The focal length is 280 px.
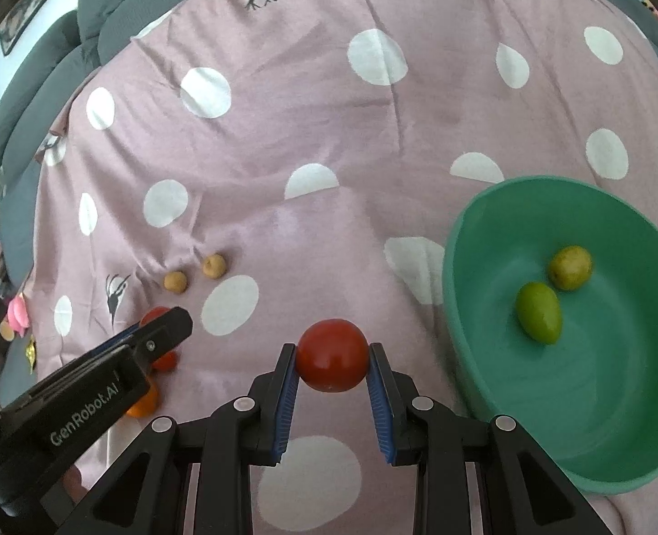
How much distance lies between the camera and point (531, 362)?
0.15 meters

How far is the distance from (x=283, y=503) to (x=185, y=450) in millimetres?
114

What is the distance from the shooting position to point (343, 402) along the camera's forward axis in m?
0.17

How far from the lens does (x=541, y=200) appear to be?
0.528 ft

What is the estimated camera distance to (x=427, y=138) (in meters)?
0.31

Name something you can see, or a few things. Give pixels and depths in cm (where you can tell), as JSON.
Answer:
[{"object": "green fruit", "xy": [539, 312], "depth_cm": 14.4}, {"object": "green bowl", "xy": [616, 422]}, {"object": "yellowish fruit", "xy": [570, 267], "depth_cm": 15.4}]

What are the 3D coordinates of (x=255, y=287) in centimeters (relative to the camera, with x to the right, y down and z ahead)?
(-7.3, 2.0, 27.1)

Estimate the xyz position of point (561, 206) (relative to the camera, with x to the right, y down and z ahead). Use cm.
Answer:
(18.0, -5.0, 15.8)

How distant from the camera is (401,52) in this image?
240mm

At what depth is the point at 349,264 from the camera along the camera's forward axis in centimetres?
23.7

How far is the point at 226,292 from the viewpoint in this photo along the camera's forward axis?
280 millimetres

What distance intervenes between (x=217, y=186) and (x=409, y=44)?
29.9cm

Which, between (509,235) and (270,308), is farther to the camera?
(270,308)

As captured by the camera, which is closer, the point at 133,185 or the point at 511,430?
the point at 511,430

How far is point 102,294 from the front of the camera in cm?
31.7

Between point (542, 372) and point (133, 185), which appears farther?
point (133, 185)

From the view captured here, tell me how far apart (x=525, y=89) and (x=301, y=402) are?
17.79 inches

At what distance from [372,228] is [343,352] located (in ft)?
0.48
